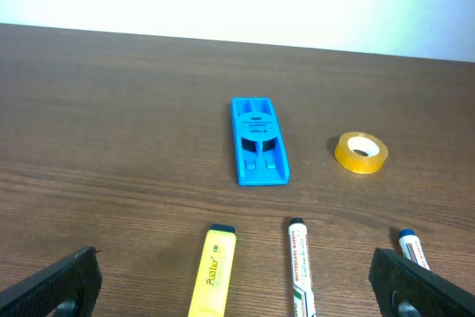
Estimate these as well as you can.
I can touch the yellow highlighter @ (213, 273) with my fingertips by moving two centimetres left, ten centimetres down and nine centimetres forward.
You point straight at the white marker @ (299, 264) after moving five centimetres right and ten centimetres down.
